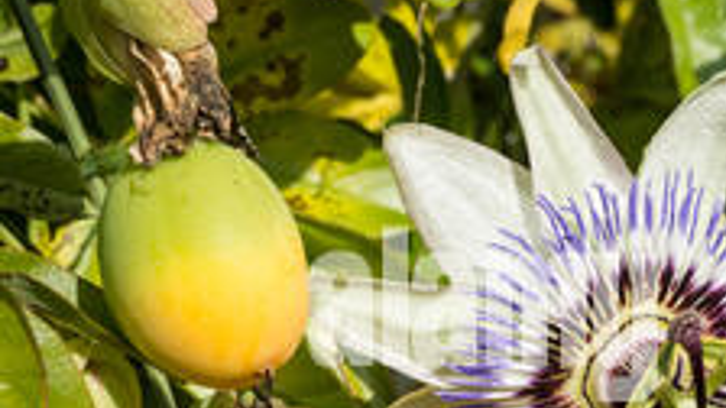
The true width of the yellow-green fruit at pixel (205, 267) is 3 centimetres.
